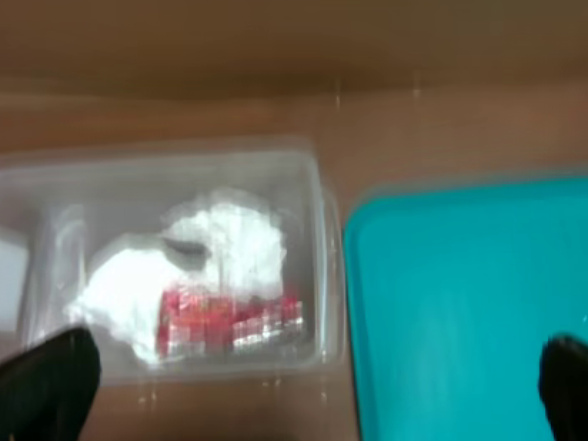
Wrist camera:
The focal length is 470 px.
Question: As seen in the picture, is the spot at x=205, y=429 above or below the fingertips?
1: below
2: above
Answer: 1

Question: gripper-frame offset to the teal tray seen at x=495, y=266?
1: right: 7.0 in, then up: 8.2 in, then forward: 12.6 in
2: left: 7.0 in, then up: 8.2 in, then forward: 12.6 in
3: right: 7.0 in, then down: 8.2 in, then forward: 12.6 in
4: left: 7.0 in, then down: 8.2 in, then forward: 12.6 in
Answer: 3

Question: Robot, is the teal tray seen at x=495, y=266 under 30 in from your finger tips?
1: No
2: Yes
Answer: 2

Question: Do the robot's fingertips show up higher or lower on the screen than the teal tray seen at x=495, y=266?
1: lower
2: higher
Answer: 1

